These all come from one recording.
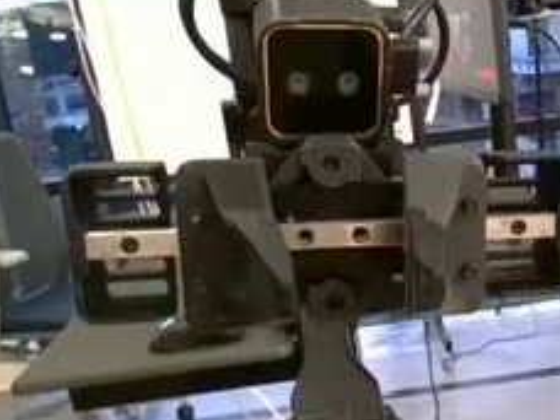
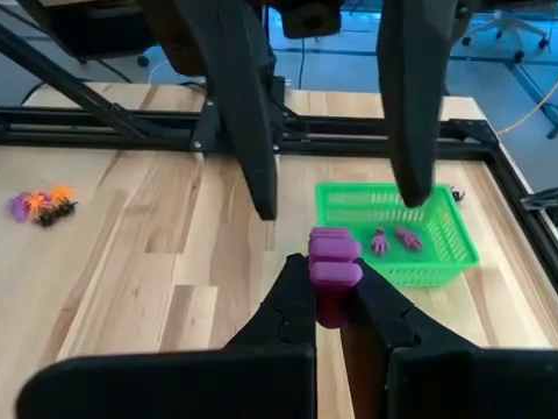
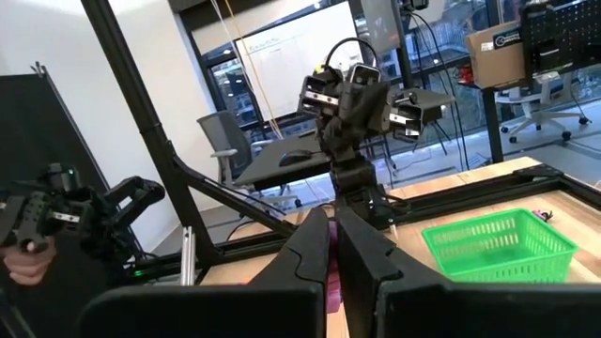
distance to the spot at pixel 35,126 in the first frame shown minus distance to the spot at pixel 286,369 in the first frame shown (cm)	264
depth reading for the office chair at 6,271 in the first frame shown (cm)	275
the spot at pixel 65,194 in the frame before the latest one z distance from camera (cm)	48
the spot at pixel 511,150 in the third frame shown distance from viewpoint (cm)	274
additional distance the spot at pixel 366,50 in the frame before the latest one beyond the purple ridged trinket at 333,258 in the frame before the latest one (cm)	261
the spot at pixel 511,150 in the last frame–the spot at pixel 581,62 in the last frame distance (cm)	108
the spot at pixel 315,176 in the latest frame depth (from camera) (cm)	106
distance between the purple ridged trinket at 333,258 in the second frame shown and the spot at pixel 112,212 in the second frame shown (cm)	42
